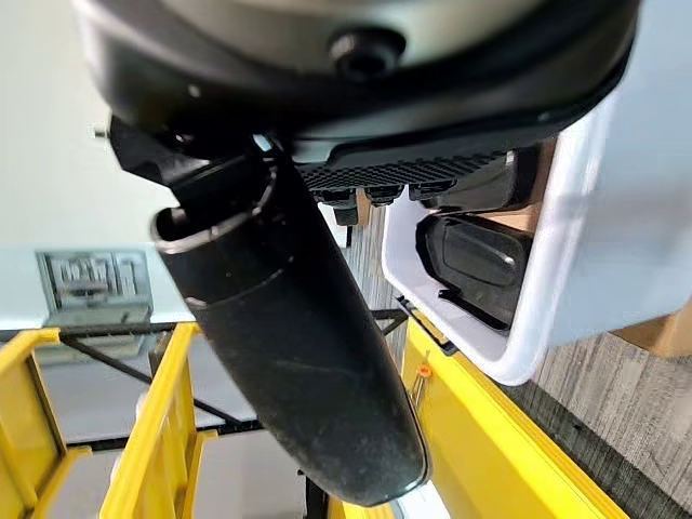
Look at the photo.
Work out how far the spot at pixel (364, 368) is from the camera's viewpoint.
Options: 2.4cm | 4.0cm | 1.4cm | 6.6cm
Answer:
6.6cm
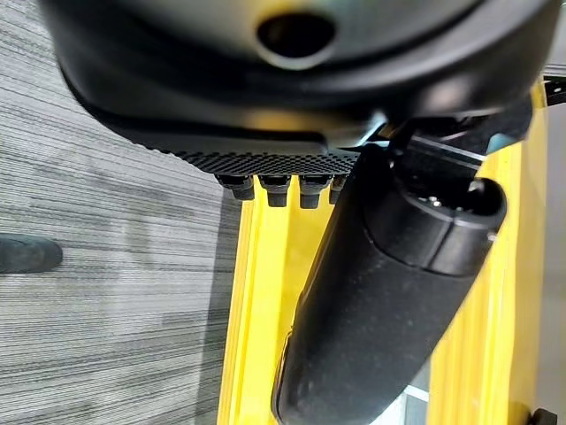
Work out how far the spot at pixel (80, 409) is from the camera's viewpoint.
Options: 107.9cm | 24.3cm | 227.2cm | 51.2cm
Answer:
51.2cm
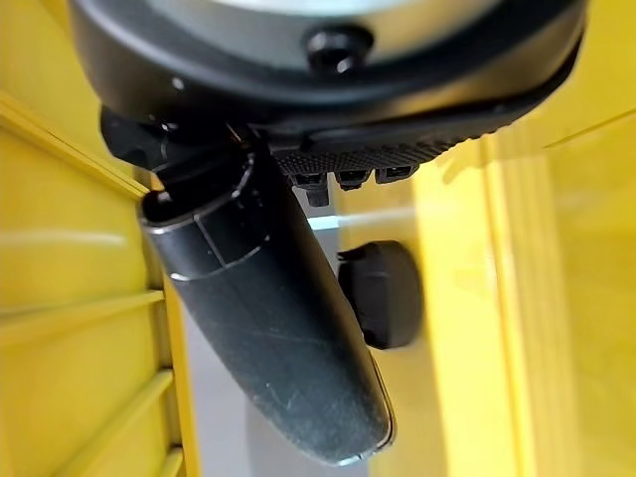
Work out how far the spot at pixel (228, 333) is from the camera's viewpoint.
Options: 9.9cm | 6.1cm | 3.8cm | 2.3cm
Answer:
6.1cm
